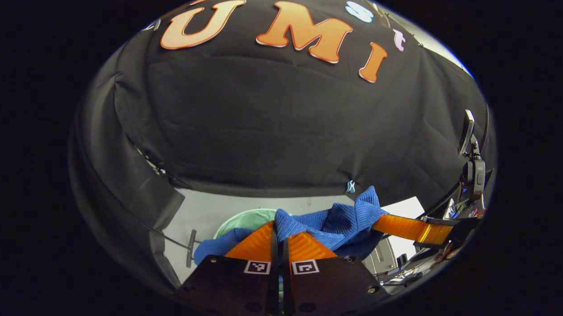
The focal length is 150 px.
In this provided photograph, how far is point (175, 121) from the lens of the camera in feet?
1.782

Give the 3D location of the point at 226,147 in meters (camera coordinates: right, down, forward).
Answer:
(-0.289, -0.062, 0.720)

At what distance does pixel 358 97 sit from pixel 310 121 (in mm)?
267

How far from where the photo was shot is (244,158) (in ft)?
2.617

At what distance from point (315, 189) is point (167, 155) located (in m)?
1.092

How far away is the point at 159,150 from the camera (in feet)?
2.193

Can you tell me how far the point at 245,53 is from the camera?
37.8cm

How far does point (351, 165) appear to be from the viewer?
2.830 ft

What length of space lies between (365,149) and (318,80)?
0.535 m

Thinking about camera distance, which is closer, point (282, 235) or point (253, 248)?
point (253, 248)

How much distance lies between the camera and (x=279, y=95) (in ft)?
1.771

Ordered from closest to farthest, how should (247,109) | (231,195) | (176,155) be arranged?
(247,109) → (176,155) → (231,195)

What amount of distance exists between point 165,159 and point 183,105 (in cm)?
51.1

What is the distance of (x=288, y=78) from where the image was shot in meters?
0.486

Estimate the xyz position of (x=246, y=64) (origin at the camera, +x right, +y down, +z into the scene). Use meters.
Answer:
(-0.132, -0.399, 0.420)

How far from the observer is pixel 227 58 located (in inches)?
14.98

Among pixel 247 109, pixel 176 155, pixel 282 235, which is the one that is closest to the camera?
pixel 282 235

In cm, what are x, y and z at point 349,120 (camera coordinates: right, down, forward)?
(33.2, -20.8, 61.9)

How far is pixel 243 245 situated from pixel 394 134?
926 mm

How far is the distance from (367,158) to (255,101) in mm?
756

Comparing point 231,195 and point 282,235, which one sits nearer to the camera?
point 282,235

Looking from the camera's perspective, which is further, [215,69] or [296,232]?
[215,69]

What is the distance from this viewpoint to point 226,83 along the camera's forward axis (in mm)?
465
